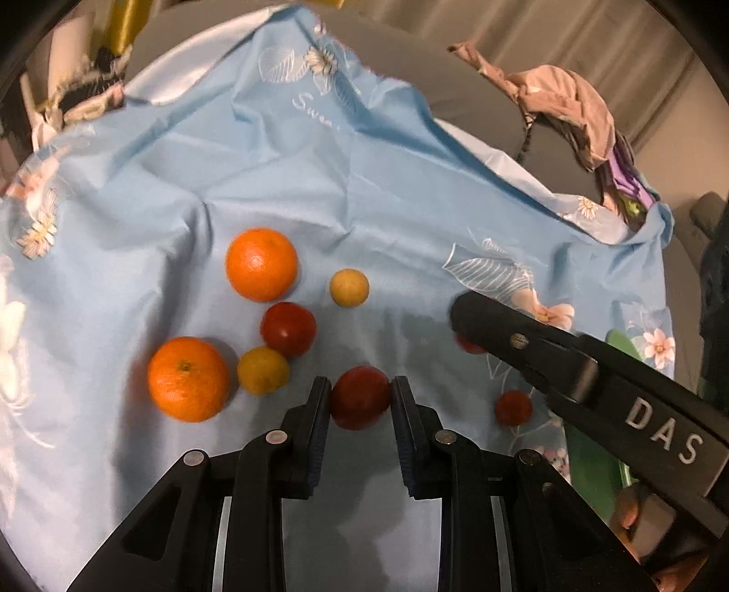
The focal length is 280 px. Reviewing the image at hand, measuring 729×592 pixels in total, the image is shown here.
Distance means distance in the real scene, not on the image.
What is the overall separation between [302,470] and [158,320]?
107 mm

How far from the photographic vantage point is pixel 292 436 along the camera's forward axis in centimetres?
8.0

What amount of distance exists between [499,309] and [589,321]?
1.310ft

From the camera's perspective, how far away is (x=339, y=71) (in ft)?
0.90

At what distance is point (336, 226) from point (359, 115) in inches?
10.98

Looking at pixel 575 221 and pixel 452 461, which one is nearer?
pixel 452 461

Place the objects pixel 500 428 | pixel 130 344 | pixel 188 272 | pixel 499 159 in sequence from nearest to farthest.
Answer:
pixel 130 344 → pixel 188 272 → pixel 500 428 → pixel 499 159

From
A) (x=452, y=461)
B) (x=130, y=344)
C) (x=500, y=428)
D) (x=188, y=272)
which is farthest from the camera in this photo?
(x=500, y=428)

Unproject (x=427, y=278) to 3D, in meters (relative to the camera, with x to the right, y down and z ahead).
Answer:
(0.051, -0.026, 0.218)

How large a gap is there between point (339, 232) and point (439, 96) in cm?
35.7

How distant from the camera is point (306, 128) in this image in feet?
0.97

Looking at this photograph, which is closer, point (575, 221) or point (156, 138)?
point (156, 138)

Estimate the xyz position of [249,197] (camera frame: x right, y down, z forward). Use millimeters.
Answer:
(-79, -81, 174)

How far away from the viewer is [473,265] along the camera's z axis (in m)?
0.22

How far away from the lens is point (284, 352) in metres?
0.14

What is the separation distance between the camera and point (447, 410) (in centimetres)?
17.8

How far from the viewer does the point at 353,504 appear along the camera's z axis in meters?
0.13

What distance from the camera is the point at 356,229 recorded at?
19.0 centimetres

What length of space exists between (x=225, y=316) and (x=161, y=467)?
97 millimetres

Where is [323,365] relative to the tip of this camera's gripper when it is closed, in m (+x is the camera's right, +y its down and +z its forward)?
(-0.023, -0.003, 0.034)

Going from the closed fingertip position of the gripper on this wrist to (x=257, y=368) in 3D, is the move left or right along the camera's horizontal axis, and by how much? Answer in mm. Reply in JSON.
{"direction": "left", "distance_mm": 51}

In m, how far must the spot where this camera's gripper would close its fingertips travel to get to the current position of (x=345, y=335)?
0.05

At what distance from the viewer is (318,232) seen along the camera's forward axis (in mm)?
185

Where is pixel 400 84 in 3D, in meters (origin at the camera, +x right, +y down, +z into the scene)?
(0.053, -0.322, 0.298)

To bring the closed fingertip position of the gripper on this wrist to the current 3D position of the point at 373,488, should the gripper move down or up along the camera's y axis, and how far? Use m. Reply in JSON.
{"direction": "down", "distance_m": 0.064}

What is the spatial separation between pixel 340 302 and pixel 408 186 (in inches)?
7.92

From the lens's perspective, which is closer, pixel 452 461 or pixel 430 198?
pixel 452 461
